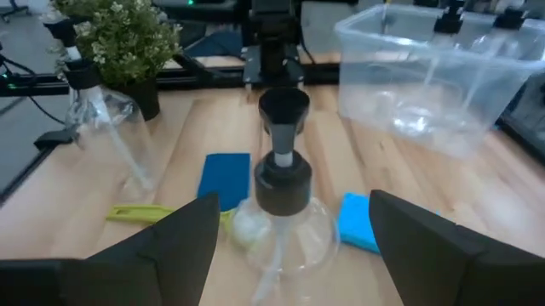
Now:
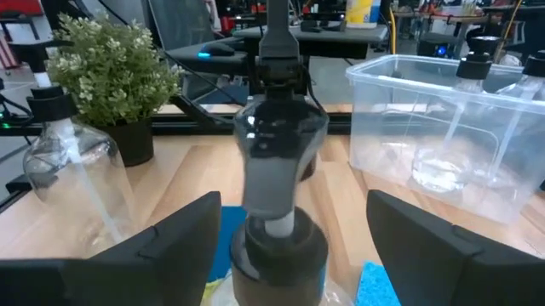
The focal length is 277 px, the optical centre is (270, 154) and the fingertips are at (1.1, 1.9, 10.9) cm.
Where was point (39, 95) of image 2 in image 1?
[72, 67]
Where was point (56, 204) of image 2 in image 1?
[94, 157]
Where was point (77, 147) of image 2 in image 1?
[106, 110]
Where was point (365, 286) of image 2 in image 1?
[345, 209]
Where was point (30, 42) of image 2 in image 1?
[56, 19]
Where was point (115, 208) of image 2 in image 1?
[140, 158]
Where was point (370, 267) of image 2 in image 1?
[349, 196]
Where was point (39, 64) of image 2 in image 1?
[70, 39]
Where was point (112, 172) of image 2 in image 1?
[136, 129]
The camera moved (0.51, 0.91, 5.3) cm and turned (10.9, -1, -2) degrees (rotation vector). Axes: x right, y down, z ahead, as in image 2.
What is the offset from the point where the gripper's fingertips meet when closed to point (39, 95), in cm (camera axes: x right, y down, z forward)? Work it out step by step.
In image 1: (72, 67)
Lens distortion: small
With the camera's turn undone = (72, 67) rotated by (-10.9, 1, 2) degrees = (89, 117)
Shift in x = 89 - 39 = 50 px
Pixels from centre = 89 - 270 = -181 px
Depth = (focal length * move right - pixels from centre * move ahead) / shift = (277 * 0.51 - (-181) * 5.3) / 50 = (141.27 - (-959.3)) / 50 = 1100.57 / 50 = 22.0 cm
Right of the camera ≈ -18.6 cm
Down from the camera ≈ -4.8 cm
From the fingertips = (right, down, depth) - fingertips = (-18.6, -4.8, 22.0) - (1.1, 1.9, 10.9) = (-19.7, -6.7, 11.1) cm
If I closed now, would that point be between the fingertips? no
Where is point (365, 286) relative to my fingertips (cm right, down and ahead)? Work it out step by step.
In image 1: (345, 209)
Lens distortion: small
With the camera's turn undone = (345, 209) rotated by (-10.9, 1, 2) degrees = (352, 270)
Shift in y = 270 - 286 = -16 px
Pixels from centre = 270 - 154 = 116 px
Depth = (focal length * move down - pixels from centre * move ahead) / shift = (277 * 0.91 - 116 * 5.3) / (-16) = (252.07 - 614.8) / (-16) = -362.73 / (-16) = 22.7 cm
Right of the camera = (x - centre x) * depth / focal length = (365 - 270) * 22.7 / 277 = 7.8 cm
Down from the camera = (y - centre y) * depth / focal length = (286 - 154) * 22.7 / 277 = 10.8 cm
From the fingertips = (right, down, depth) - fingertips = (7.8, 10.8, 22.7) - (1.1, 1.9, 10.9) = (6.7, 8.9, 11.8) cm
If I closed now, would that point be between the fingertips? no
